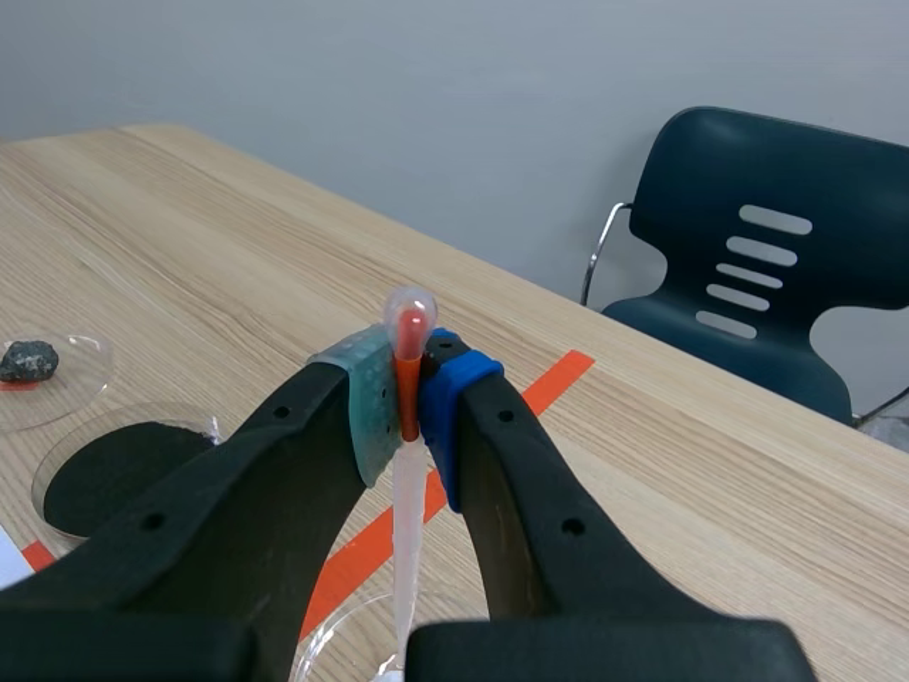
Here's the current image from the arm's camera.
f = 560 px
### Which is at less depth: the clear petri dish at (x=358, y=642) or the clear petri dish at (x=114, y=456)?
The clear petri dish at (x=358, y=642)

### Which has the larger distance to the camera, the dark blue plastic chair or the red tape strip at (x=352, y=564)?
The dark blue plastic chair

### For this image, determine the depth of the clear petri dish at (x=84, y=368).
343mm

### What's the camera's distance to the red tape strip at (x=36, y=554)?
242mm

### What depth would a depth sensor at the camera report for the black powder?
276mm

